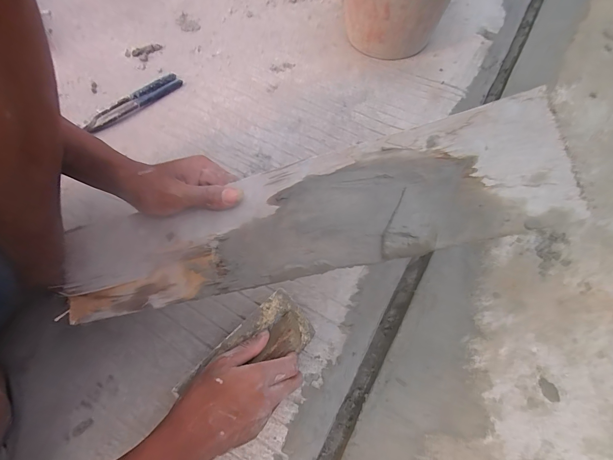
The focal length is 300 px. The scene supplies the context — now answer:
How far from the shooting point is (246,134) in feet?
1.878

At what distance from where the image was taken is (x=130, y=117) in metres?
0.588

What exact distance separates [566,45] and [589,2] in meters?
0.200

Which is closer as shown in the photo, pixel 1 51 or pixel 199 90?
pixel 1 51

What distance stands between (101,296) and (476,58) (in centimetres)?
81.0

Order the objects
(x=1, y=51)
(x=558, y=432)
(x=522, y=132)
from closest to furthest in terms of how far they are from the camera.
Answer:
(x=1, y=51) < (x=522, y=132) < (x=558, y=432)

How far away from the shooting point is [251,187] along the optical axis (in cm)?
30.1

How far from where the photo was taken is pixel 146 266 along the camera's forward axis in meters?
0.312

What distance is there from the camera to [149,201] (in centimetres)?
29.8

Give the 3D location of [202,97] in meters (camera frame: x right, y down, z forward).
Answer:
(-0.213, -0.271, 0.620)

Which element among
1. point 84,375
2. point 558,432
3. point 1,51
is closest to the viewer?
point 1,51

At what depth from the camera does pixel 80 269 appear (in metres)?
0.328

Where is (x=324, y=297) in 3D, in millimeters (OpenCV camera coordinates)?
(25, 96, 427)

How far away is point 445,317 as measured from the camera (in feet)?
1.327

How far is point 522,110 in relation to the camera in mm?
260

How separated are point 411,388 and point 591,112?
602 millimetres

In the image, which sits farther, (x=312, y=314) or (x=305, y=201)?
(x=312, y=314)

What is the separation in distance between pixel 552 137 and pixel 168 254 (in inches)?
14.45

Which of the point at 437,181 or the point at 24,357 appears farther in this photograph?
the point at 24,357

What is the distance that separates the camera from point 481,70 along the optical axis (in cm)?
63.9

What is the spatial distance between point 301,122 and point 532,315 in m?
0.480

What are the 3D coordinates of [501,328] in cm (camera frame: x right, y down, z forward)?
(25.1, 12.7, 38.8)

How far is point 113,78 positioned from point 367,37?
543 millimetres
